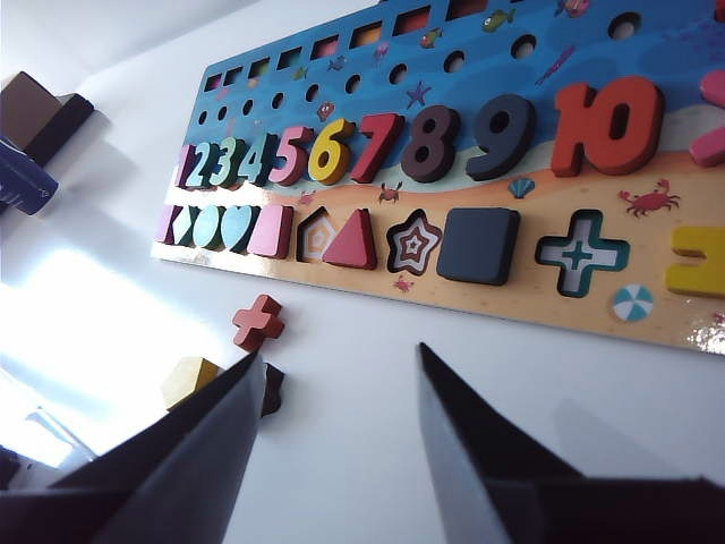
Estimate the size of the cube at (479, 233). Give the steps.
Real size ≈ 3.4 cm
Endpoints: (470, 283), (485, 207)
Apparent size = √((485 − 470)² + (283 − 207)²) = 77 px
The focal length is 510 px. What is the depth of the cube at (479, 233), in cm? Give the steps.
Distance from the camera = focal length × real size / apparent size = 510 × 3.4 / 77 = 22.5 cm
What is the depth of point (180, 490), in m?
0.083
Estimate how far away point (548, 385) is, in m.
0.193
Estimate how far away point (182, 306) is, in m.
0.368
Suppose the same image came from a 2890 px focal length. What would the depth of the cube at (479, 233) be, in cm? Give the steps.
Distance from the camera = focal length × real size / apparent size = 2890 × 3.4 / 77 = 127.6 cm
